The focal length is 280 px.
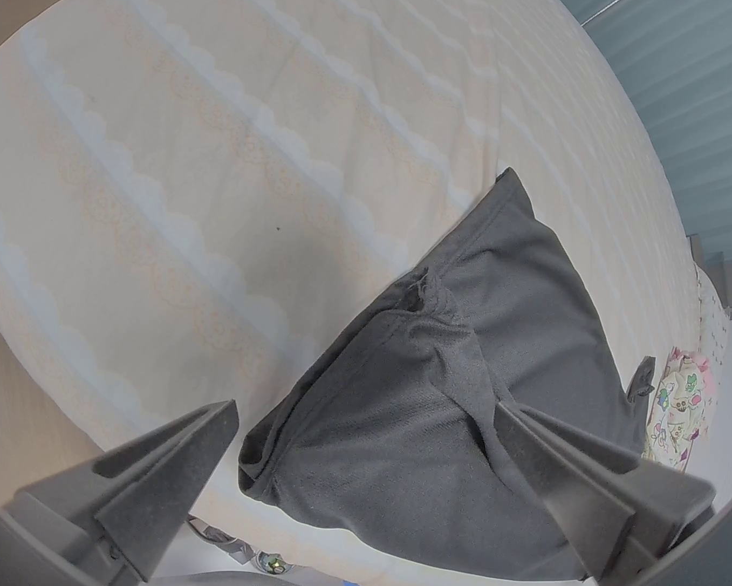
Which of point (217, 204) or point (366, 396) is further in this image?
point (366, 396)

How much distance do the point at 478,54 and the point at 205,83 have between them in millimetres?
282

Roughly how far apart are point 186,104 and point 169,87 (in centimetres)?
1.8

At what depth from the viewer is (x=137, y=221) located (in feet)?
0.36

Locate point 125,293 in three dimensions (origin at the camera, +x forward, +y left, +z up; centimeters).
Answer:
(10.6, 11.2, -0.2)

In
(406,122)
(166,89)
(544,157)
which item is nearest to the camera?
(166,89)

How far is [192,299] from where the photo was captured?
120 millimetres

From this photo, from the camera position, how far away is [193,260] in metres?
0.12

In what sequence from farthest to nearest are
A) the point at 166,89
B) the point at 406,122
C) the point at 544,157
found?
1. the point at 544,157
2. the point at 406,122
3. the point at 166,89

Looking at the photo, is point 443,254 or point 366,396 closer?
point 366,396

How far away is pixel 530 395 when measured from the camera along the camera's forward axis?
0.20m

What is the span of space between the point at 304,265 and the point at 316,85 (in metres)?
0.12

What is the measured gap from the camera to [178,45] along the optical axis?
0.381ft

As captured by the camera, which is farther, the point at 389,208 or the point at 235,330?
the point at 389,208

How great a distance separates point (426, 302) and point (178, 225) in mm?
142

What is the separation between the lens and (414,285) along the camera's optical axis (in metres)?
0.17

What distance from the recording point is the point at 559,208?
0.26 metres

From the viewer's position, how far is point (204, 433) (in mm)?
75

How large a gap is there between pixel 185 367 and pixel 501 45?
0.47 meters

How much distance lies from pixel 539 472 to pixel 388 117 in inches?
8.25

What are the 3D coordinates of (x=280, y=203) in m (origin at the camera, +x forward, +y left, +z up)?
(0.140, 0.045, 0.047)

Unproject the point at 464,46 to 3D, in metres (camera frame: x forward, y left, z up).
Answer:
(0.227, -0.108, 0.263)

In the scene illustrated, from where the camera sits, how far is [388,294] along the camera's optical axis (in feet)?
0.53
